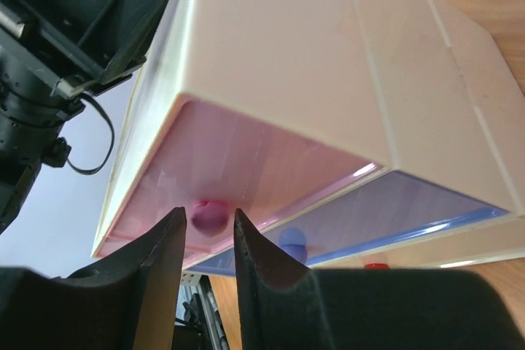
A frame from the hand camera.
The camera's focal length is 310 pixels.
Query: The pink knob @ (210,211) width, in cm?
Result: 1.7
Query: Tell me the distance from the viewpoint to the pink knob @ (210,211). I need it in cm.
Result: 14.8
